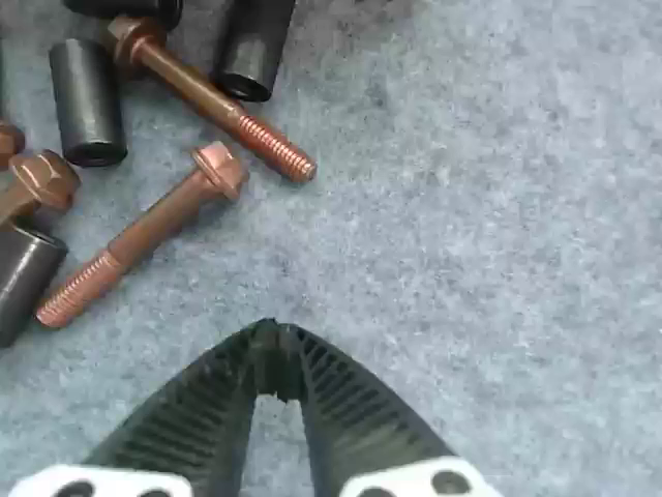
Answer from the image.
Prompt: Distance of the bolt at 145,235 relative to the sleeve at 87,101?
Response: The distance is about 42 mm.

